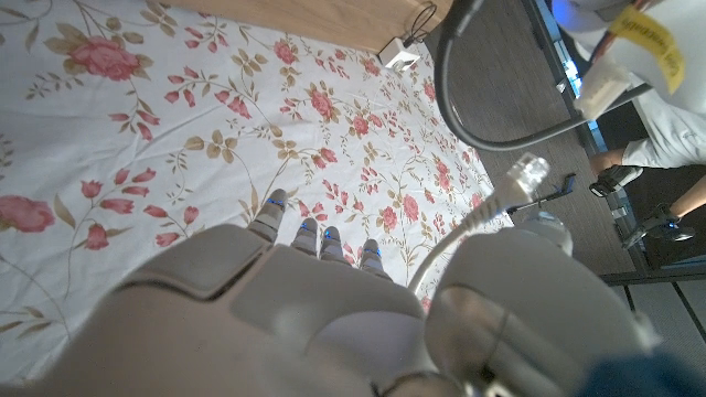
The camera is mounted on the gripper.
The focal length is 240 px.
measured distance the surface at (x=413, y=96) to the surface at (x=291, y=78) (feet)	1.7
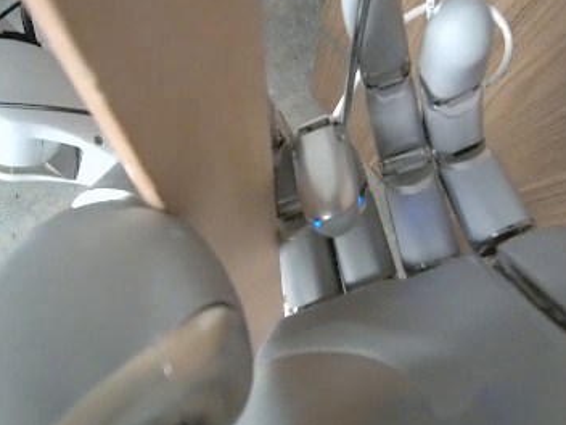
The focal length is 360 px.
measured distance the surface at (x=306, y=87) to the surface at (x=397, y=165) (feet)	2.5
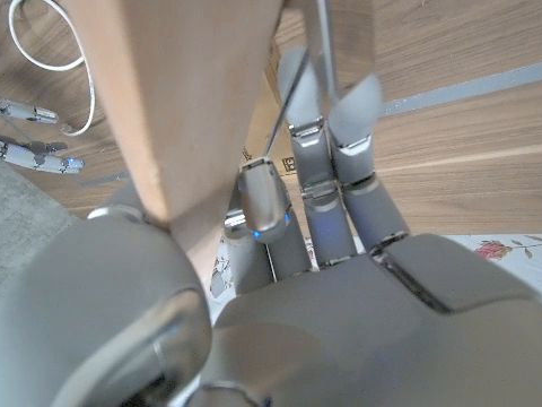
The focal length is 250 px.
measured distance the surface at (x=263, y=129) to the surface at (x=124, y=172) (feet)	1.4
